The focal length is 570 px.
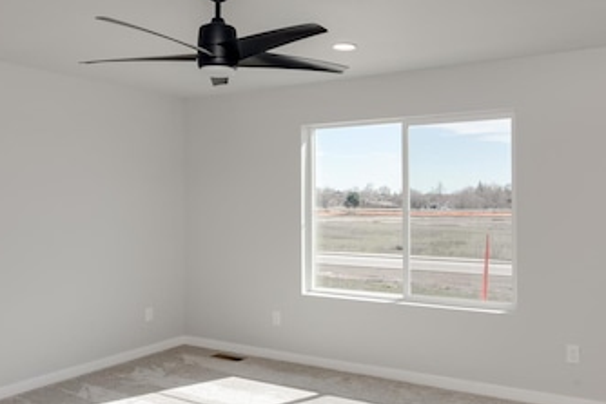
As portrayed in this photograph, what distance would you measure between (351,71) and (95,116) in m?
2.16

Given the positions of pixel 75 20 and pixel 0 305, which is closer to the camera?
pixel 75 20

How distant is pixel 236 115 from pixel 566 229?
3.01m

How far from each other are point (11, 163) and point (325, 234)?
2531 mm

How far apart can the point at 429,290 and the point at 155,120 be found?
2.91 m

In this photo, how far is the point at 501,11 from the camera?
3020mm

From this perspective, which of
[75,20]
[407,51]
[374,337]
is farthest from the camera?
[374,337]

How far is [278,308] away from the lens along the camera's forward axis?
16.7 feet

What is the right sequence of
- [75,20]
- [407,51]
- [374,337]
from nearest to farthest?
[75,20] → [407,51] → [374,337]

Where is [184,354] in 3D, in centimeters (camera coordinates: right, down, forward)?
(-107, 138, 524)

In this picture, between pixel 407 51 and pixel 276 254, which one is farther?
pixel 276 254

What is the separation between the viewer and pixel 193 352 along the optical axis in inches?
209

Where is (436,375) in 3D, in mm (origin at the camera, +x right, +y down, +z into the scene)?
(1011, 1312, 4287)

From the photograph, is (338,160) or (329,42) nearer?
(329,42)

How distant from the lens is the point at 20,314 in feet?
14.2

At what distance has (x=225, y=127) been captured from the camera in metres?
5.40

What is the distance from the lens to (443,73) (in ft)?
14.1

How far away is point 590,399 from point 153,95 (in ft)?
14.2

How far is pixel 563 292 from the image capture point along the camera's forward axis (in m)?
3.82

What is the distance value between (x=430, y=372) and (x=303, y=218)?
1643 mm

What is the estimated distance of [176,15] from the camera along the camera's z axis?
10.2 feet

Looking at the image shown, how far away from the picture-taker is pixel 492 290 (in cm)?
418

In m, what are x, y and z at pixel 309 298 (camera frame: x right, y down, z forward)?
(0.06, 0.83, 4.92)
